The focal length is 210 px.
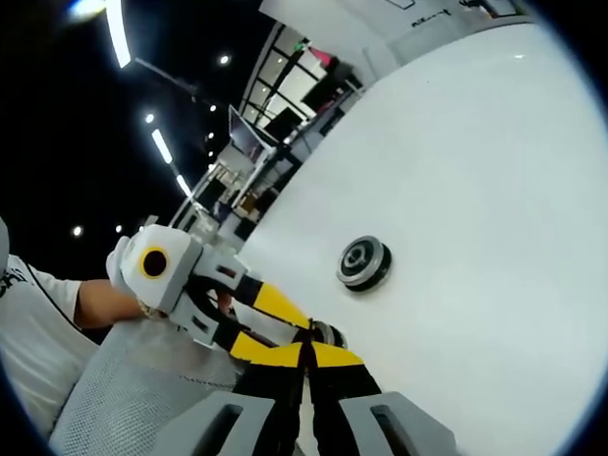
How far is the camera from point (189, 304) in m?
0.158

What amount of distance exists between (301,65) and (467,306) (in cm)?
377.3

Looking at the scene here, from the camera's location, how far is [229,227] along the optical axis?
3657 mm

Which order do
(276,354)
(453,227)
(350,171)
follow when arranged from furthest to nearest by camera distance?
(350,171) > (453,227) > (276,354)

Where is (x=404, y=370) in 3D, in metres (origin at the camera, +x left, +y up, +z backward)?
(-0.054, -0.075, -0.082)

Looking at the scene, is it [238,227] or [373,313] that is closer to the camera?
[373,313]

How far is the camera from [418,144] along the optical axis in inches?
8.29

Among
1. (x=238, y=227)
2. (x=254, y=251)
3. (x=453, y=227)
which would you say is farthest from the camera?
(x=238, y=227)

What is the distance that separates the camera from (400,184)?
19.5 cm

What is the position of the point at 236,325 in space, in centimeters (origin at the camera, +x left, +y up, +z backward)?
(5.3, -7.5, -14.2)

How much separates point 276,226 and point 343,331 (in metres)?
0.340

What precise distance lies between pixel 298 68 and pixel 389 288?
3803mm

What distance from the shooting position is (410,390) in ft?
0.232

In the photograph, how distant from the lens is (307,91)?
9.425 ft

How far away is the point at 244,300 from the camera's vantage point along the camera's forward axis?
145 mm

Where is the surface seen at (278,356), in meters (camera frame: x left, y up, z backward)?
(0.012, -0.058, -0.081)

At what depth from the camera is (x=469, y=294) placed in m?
0.081

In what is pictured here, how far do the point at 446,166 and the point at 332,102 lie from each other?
2329 millimetres

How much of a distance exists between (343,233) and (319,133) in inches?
80.69

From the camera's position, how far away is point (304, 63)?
2597 millimetres

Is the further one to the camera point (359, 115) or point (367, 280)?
point (359, 115)

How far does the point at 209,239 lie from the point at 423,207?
18.031 ft
